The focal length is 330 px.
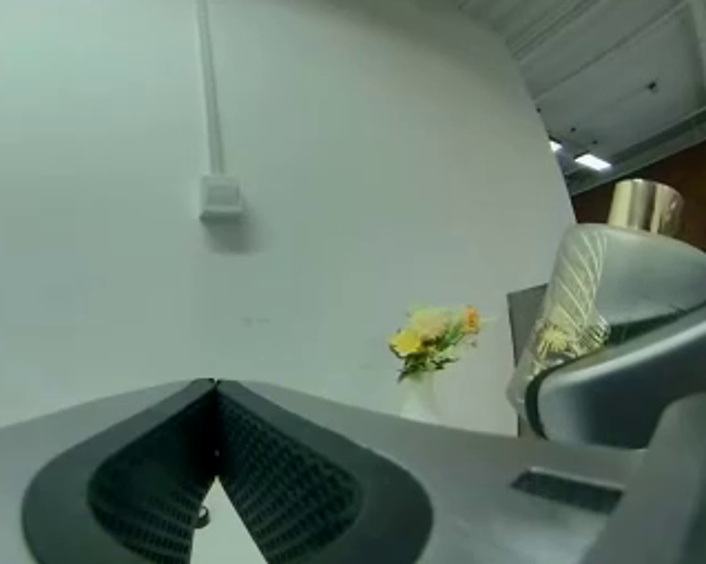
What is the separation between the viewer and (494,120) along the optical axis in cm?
146.9

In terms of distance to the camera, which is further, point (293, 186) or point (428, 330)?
point (293, 186)

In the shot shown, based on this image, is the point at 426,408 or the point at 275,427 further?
the point at 426,408

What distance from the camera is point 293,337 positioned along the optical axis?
0.736 meters

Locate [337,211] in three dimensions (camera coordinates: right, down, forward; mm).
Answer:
(-34, -176, 848)

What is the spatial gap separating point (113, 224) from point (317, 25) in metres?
0.932

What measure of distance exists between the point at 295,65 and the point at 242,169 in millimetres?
408

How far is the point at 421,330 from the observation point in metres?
0.624

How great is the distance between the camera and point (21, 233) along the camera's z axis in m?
0.408

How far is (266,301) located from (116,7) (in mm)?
875

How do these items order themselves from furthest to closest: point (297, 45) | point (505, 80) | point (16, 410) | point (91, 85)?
point (505, 80) > point (297, 45) > point (91, 85) > point (16, 410)

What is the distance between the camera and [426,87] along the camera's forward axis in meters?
1.196

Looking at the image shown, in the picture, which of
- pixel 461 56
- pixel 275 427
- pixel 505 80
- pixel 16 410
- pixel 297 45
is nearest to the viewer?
pixel 275 427

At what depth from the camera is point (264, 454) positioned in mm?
83

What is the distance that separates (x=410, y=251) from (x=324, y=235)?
0.932 ft

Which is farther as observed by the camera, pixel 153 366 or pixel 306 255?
pixel 306 255

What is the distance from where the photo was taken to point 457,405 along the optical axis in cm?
104.3

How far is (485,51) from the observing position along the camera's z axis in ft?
5.400

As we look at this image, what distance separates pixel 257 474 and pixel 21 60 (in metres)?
0.930

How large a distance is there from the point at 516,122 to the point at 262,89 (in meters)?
1.381

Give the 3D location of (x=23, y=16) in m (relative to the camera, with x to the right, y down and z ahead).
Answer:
(-0.752, -0.657, 0.379)

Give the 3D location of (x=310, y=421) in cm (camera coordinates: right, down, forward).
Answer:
(-0.9, 3.5, 8.4)

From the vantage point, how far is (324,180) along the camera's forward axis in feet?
2.745
